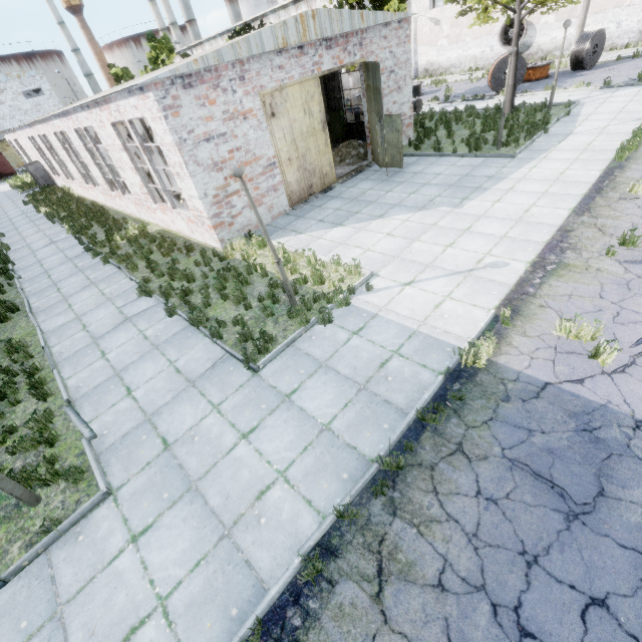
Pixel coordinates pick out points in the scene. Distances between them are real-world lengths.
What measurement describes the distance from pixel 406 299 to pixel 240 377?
160 inches

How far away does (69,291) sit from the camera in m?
11.6

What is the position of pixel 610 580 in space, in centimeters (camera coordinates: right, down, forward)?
(298, 267, 331)

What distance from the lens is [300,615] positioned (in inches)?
142

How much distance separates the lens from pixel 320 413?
554 centimetres

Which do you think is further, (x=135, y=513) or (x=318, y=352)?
(x=318, y=352)

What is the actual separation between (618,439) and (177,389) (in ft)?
24.2

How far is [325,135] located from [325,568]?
14092 millimetres

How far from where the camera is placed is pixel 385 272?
839 cm

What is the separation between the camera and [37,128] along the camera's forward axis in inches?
872

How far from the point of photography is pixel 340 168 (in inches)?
629

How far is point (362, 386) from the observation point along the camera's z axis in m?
5.79

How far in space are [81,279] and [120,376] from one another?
7.17 m

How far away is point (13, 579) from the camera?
4527mm

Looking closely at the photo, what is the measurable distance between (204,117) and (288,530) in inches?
432

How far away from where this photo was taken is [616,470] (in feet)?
13.2

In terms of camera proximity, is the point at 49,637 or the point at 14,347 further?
the point at 14,347

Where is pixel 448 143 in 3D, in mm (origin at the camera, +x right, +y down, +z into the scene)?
(6222, -8614, 15617)

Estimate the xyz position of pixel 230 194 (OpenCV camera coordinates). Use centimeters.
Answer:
(-316, -441, 1116)

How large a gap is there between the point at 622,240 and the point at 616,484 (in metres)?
5.81

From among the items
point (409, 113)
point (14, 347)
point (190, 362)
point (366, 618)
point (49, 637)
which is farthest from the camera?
point (409, 113)

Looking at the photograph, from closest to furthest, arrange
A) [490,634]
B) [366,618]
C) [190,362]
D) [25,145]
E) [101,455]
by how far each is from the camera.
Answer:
1. [490,634]
2. [366,618]
3. [101,455]
4. [190,362]
5. [25,145]

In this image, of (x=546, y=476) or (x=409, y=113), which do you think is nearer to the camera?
(x=546, y=476)
